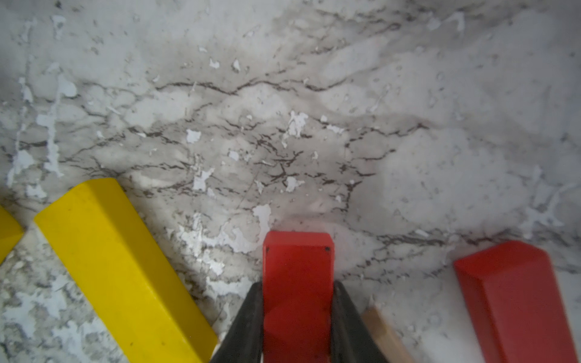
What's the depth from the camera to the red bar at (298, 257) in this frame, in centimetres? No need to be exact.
8

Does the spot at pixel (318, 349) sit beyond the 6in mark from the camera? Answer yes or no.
no

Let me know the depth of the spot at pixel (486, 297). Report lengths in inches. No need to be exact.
3

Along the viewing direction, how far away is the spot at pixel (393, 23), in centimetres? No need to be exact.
9

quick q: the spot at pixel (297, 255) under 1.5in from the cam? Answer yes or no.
no

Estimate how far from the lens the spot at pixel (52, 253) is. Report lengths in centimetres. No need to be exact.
10

